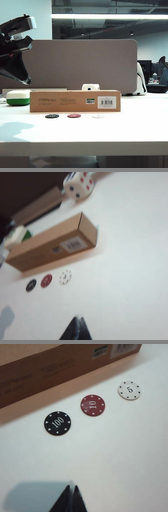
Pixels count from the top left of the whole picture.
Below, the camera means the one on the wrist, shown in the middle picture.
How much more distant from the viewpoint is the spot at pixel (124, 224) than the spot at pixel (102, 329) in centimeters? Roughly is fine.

11 cm

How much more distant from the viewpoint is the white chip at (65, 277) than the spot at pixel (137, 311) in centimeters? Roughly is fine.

15 cm

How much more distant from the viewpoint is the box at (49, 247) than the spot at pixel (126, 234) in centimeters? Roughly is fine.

7 cm

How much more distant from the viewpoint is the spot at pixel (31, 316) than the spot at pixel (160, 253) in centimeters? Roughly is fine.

11 cm

